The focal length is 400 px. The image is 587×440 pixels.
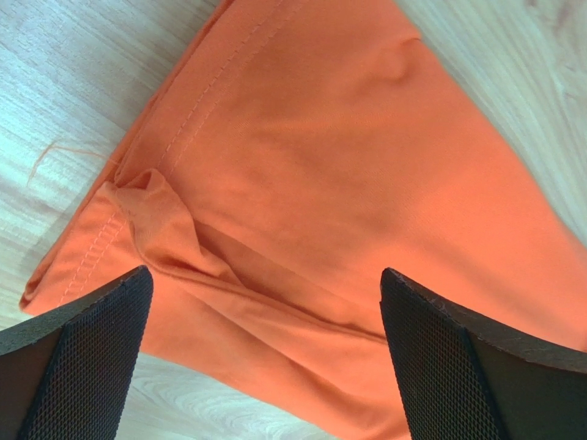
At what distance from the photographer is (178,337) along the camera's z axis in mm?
218

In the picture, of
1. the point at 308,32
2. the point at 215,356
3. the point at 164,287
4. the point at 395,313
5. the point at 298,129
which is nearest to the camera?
the point at 395,313

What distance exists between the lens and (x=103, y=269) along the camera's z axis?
180 mm

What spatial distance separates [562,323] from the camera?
12.83 inches

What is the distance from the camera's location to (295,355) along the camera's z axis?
23.8cm

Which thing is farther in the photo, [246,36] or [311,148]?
[311,148]

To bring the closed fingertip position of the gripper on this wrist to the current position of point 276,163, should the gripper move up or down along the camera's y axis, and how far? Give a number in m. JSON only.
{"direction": "up", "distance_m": 0.046}

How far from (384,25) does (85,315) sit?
145mm

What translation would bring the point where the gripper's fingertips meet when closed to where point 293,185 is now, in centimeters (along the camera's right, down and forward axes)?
(1.1, -3.7, 4.2)

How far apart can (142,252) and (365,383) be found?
0.18m

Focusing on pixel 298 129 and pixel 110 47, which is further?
pixel 298 129

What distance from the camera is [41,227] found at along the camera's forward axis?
16.6 centimetres

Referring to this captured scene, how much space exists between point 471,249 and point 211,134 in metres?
0.17

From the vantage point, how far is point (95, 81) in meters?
0.14

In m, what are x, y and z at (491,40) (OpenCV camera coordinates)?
(0.086, -0.079, 0.179)

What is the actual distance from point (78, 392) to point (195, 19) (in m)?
0.13

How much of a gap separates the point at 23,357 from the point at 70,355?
0.057 feet

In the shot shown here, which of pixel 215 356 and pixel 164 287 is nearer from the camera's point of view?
pixel 164 287

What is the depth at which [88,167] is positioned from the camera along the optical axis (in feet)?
0.52

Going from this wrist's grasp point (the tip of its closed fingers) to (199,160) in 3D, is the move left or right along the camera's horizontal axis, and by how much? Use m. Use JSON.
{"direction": "left", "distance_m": 0.030}

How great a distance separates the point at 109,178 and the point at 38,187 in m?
0.03

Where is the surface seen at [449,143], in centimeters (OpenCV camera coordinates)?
(7.7, -3.8, 20.2)

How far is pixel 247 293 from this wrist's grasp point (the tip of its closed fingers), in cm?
6.2

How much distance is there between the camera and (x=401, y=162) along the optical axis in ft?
0.66

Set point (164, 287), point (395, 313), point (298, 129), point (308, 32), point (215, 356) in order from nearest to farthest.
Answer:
point (395, 313) → point (308, 32) → point (298, 129) → point (164, 287) → point (215, 356)

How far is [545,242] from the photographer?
0.870 feet

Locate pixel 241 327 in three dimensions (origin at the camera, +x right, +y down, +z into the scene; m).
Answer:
(-0.029, 0.060, 0.219)
